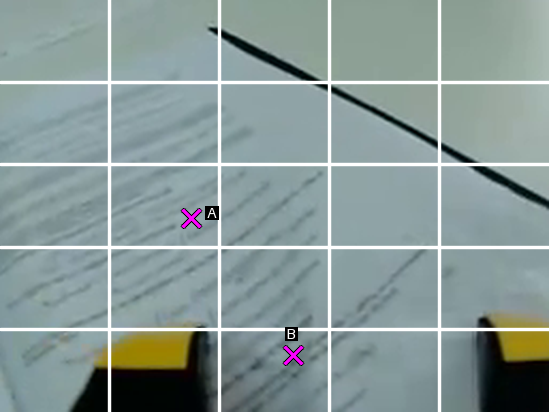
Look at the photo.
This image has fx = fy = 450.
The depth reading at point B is 12.5 cm.
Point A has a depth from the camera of 17.0 cm.
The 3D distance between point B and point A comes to 6.9 cm.
